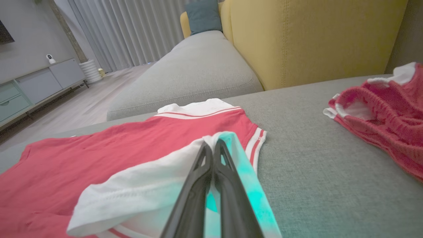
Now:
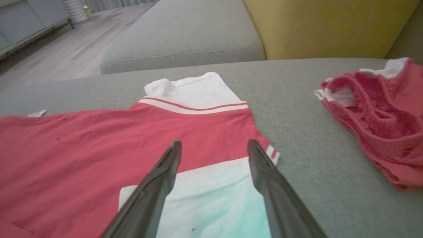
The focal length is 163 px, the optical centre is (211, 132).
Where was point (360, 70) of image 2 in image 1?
[368, 80]
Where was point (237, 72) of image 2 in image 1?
[237, 104]
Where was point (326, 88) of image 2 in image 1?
[336, 104]
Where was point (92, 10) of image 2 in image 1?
[106, 71]
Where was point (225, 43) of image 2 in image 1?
[223, 82]
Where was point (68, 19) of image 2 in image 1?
[84, 81]
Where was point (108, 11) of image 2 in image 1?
[119, 71]
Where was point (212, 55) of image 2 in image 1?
[212, 94]
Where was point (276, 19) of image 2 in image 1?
[268, 55]
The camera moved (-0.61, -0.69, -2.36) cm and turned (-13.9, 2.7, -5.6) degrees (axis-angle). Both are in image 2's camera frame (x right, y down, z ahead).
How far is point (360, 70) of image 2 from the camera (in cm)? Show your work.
Same point in image 1: (368, 80)
Lens distortion: too large to triangulate
Depth by eye: about 18.6 cm
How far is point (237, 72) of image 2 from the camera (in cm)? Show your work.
Same point in image 1: (237, 104)
Lens distortion: small
With the camera's turn undone = (237, 104) rotated by (13.9, -2.7, 5.6) degrees = (236, 64)
Shift in y = 64 - 72 = -8 px, too small to triangulate
Depth by eye: about 30.2 cm
